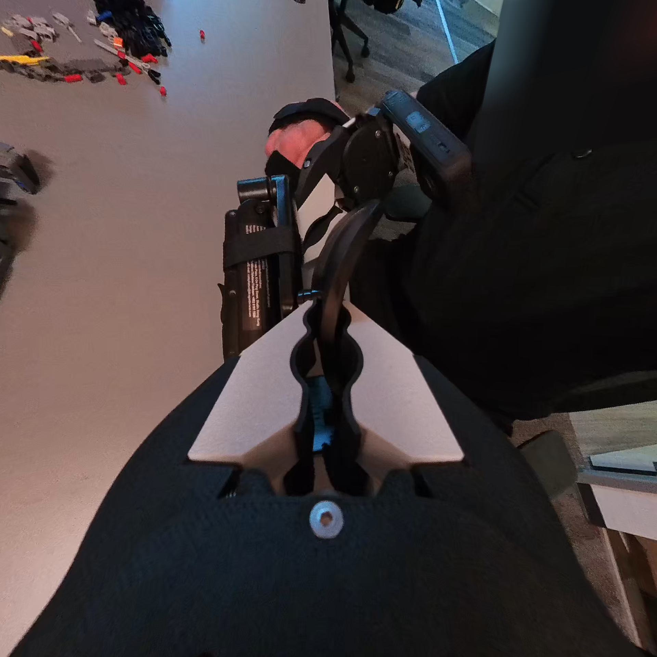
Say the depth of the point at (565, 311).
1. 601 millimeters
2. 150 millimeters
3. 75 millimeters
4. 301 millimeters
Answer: 4
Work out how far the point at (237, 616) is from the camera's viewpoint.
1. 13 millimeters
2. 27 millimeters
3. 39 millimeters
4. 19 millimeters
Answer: 3
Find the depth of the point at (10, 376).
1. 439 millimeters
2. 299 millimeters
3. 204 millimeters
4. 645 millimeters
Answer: 3
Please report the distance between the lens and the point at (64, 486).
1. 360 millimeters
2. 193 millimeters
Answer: 2
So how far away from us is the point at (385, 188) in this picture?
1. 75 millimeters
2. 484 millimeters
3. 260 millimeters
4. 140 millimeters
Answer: 3
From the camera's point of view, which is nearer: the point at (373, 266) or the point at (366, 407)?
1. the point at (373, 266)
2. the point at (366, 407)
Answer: 2
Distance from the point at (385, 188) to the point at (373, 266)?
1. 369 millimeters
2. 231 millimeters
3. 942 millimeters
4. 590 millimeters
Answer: 2
